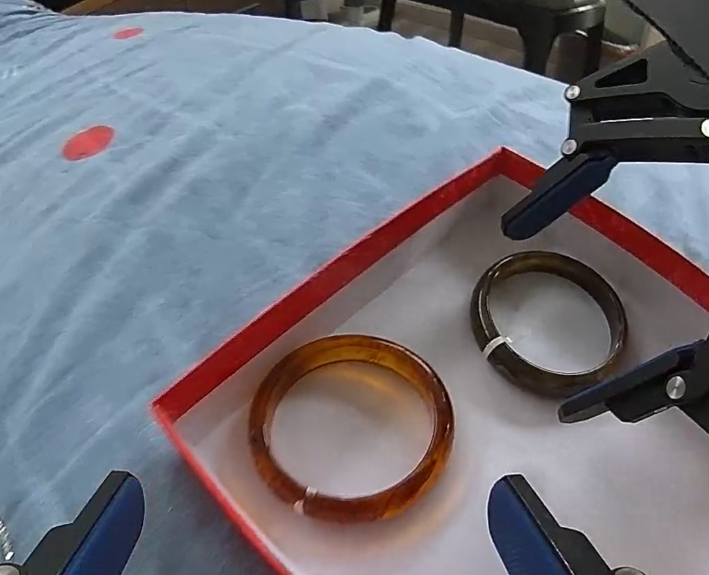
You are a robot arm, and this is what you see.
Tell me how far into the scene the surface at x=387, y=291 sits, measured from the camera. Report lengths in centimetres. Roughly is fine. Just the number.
21
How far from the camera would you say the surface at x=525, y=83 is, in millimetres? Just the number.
367
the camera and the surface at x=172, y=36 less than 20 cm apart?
no
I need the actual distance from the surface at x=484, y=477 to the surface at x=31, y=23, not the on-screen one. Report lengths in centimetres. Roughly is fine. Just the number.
109
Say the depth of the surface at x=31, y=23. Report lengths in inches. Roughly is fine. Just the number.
28
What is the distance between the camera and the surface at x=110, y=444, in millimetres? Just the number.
166
